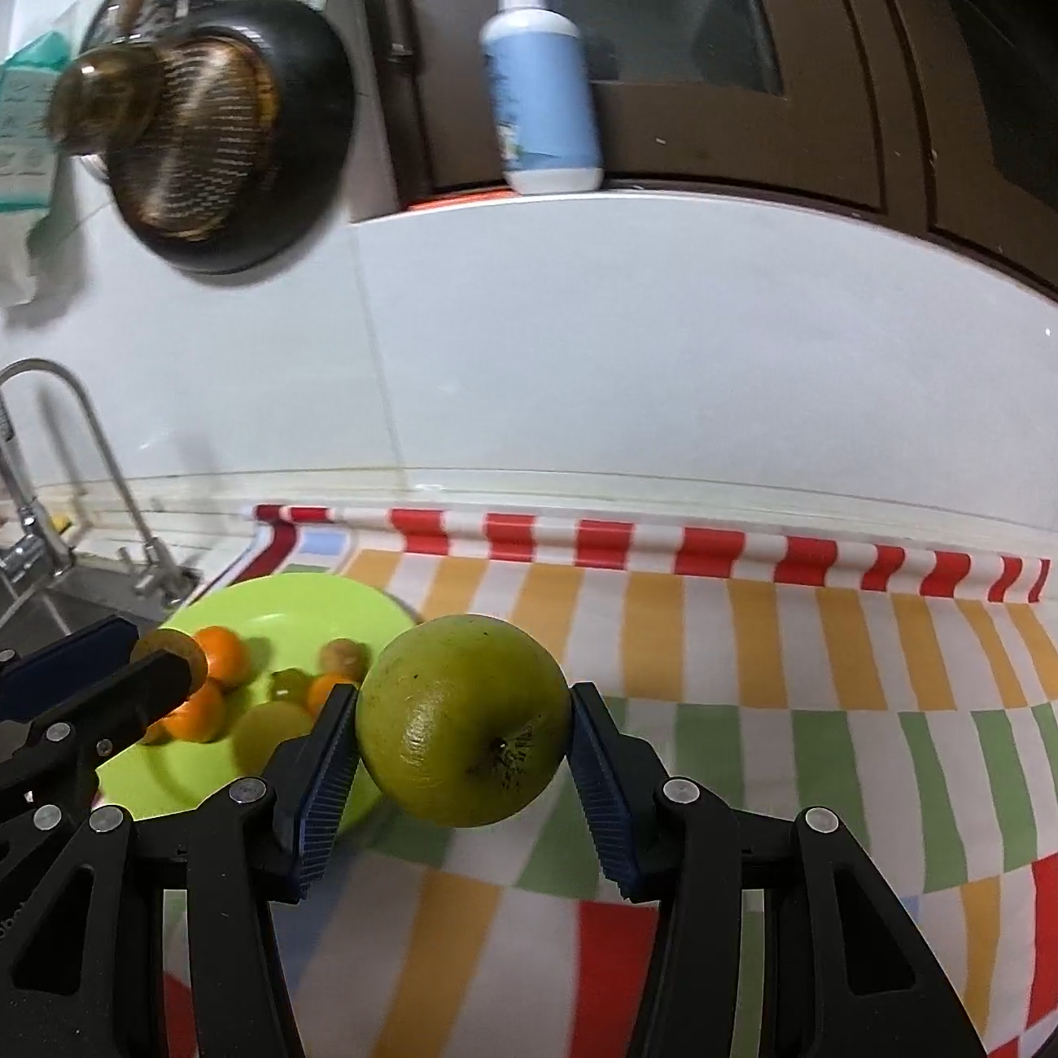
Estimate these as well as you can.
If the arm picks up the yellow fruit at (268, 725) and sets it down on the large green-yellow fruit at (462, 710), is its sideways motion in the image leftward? no
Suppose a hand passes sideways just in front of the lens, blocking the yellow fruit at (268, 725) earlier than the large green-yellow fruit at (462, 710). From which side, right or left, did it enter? left
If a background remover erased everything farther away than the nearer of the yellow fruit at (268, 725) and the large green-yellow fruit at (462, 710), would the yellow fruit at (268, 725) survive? no
